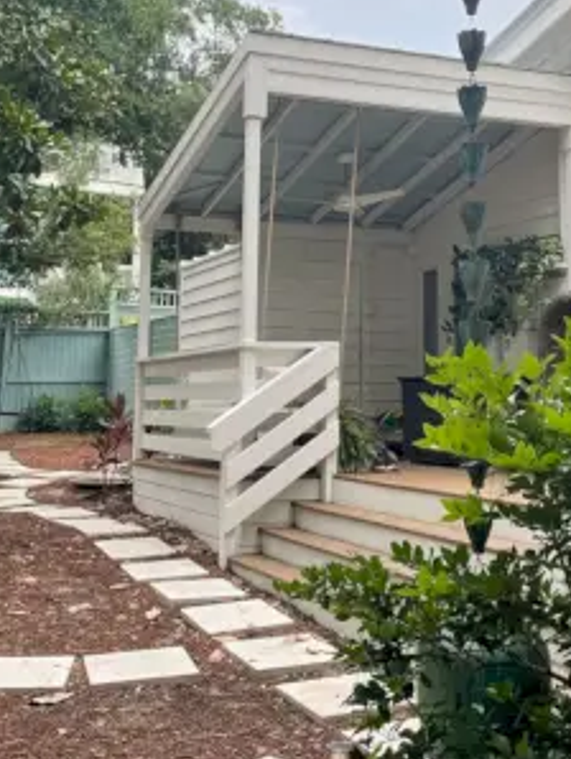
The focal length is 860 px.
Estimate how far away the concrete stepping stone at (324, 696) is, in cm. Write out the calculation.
Opposite edges: (276, 688), (362, 676)
Real size ~ 31.5 cm
Size in the image = sqrt((362 - 276)**2 + (688 - 676)**2) = 87 px
Depth = focal length * real size / size in the image = 860 * 31.5 / 87 = 311.4 cm
